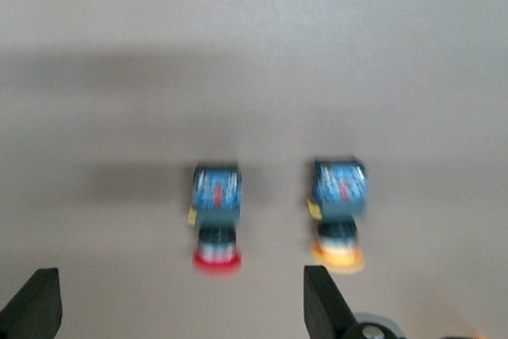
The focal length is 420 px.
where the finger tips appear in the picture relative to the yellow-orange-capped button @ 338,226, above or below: below
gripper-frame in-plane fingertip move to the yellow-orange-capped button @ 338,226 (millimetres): 107 to the right, 34 down
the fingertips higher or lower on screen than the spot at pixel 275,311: higher
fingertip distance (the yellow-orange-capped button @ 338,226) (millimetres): 179
